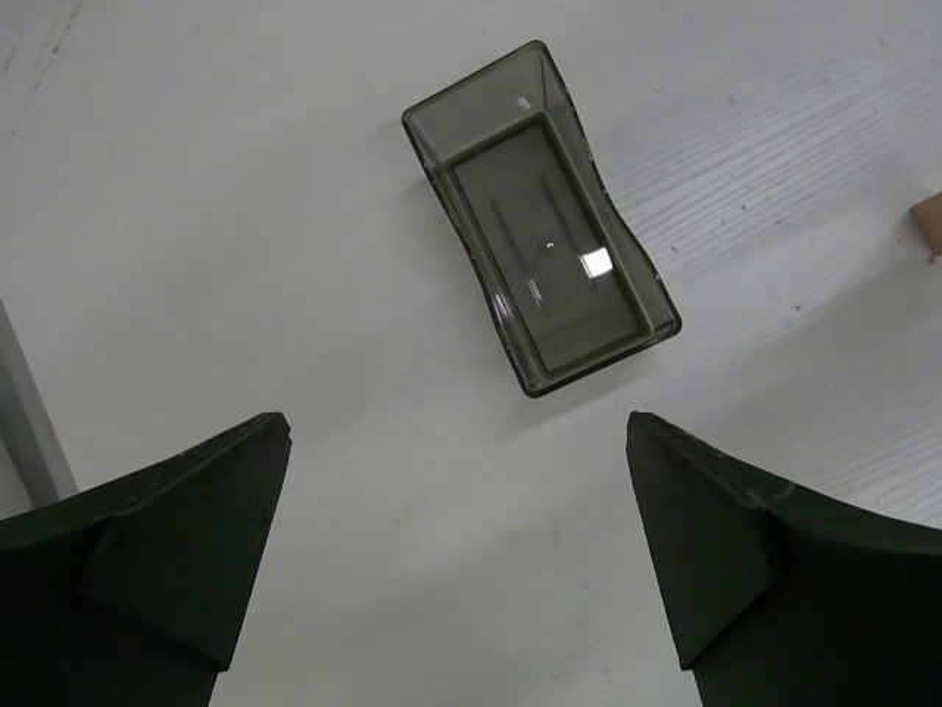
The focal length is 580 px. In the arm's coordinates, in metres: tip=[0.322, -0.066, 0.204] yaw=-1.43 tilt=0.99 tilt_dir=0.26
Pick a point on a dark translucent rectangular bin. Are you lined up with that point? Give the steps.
Dark translucent rectangular bin: at (577, 295)
Where the gripper would land, going straight down: (528, 416)
Offset right in the picture ≈ 0.030 m
Offset up in the picture ≈ 0.070 m
Picture right, in the arm's axes = (cos(yaw), sin(yaw)) = (cos(-1.43), sin(-1.43)) = (0.140, -0.990)
Picture up, in the arm's axes = (-sin(yaw), cos(yaw)) = (0.990, 0.140)
Move = offset right * picture right + offset up * picture up = 0.030 * (0.140, -0.990) + 0.070 * (0.990, 0.140) = (0.073, -0.020) m
Target = tip + move = (0.322, -0.066) + (0.073, -0.020) = (0.395, -0.086) m
Distance to move = sqrt(0.073^2 + (-0.020)^2) = 0.076 m
Lined up (within 0.02 m)? 0.076 >= 0.02, so no
